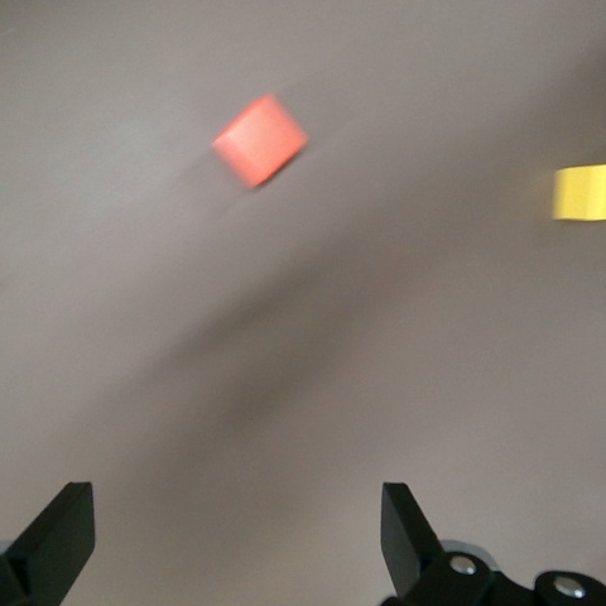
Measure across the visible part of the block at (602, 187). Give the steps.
Physical span ~ 4.9 cm
Endpoints: (602, 164), (602, 219)
Span in pixels = 219 - 164 = 55 px
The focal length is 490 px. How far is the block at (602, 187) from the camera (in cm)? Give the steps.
Distance from the camera = focal length * physical span / span in pixels = 490 * 4.9 / 55 = 43.7 cm
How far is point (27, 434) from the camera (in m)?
0.45
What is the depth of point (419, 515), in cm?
12.8
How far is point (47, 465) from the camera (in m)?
0.45
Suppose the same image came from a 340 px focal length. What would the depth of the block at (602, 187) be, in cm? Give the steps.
Distance from the camera = focal length * physical span / span in pixels = 340 * 4.9 / 55 = 30.3 cm
